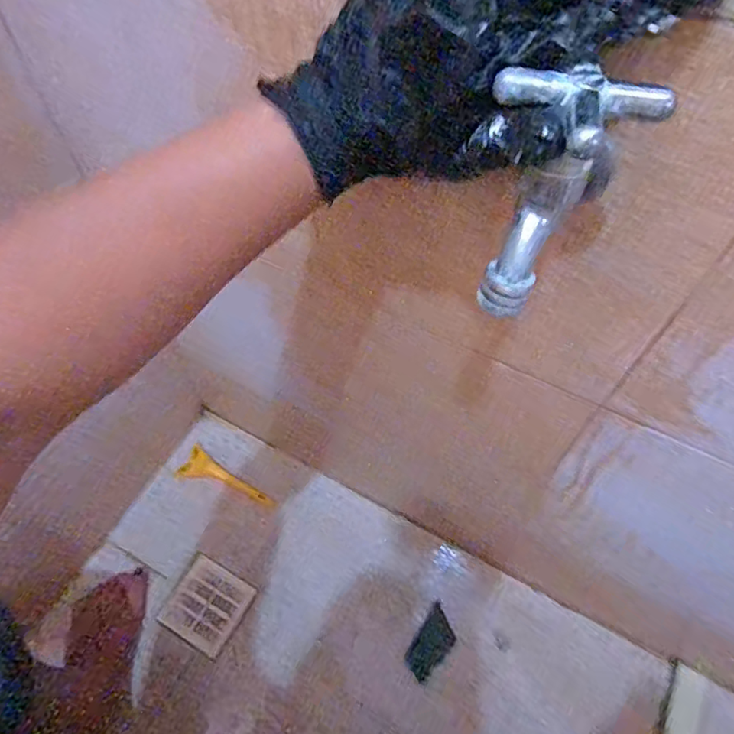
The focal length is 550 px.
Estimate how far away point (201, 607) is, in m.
0.772
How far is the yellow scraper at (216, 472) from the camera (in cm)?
84.5
